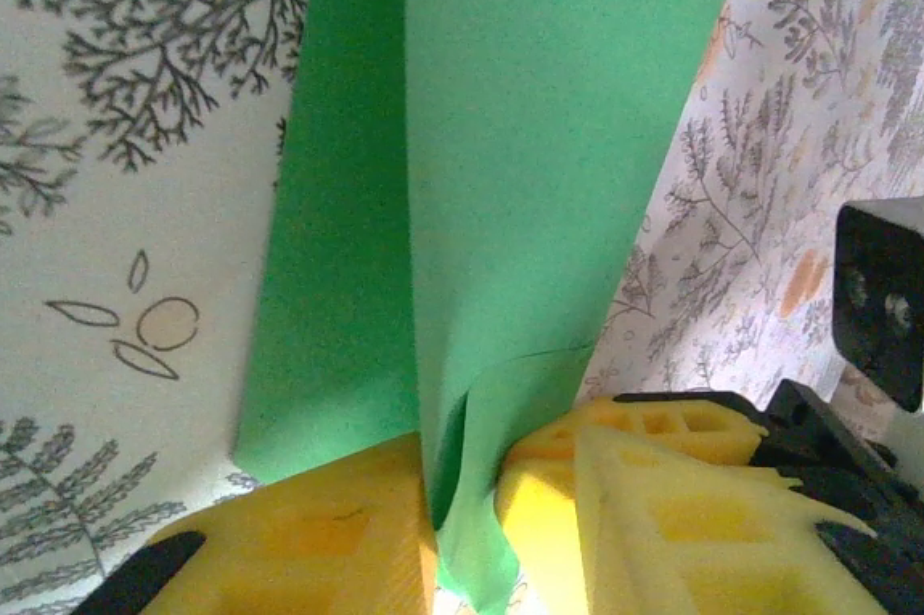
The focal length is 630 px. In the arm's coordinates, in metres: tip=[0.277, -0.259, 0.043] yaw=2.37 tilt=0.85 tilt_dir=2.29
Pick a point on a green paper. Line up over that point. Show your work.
Green paper: pixel (333, 366)
Spot straight below the gripper: (395, 380)
Error right in the picture ~ -0.010 m
Error up in the picture ~ 0.009 m
Picture right, in the arm's axes = (cos(yaw), sin(yaw)) = (cos(2.37), sin(2.37)) = (-0.717, 0.697)
Picture up, in the arm's axes = (-sin(yaw), cos(yaw)) = (-0.697, -0.717)
Move = error right * picture right + error up * picture up = -0.010 * (-0.717, 0.697) + 0.009 * (-0.697, -0.717) = (0.001, -0.013) m
Target = tip + move = (0.277, -0.259) + (0.001, -0.013) = (0.278, -0.272) m
Distance to move = sqrt(0.001**2 + (-0.013)**2) = 0.013 m
Lined up already (within 0.02 m)? 0.013 < 0.02, so yes
